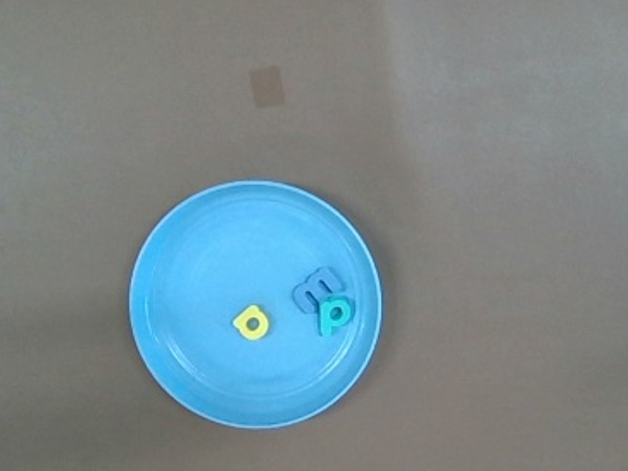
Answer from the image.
**Can the hand, opened 8.2 centimetres, get around the blue plate?**
No.

